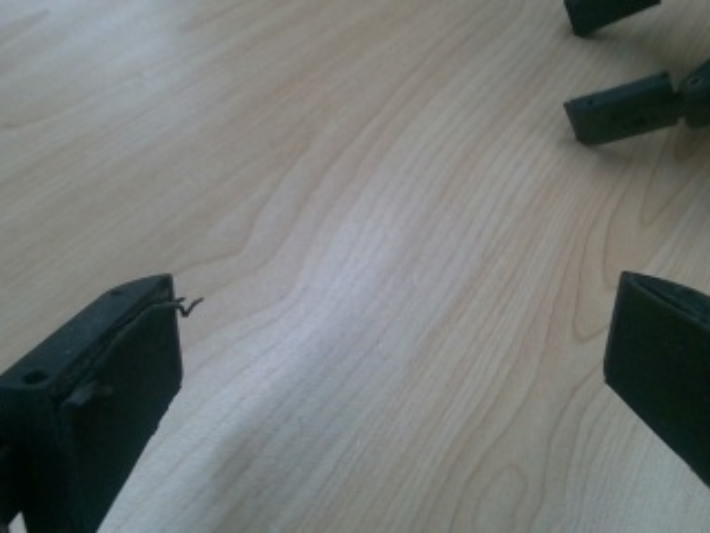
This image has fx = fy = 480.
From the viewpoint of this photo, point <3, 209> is 16.8 cm away.
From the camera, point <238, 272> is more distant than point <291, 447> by 2.6 cm.
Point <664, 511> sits 15.2 cm from the camera.
